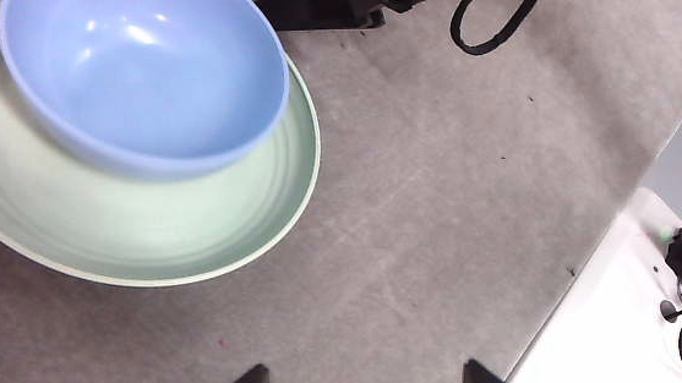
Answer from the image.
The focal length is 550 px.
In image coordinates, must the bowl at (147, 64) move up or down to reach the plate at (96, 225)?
Down

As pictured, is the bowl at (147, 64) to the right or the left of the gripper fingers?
Left

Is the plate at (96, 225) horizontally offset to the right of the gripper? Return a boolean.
False

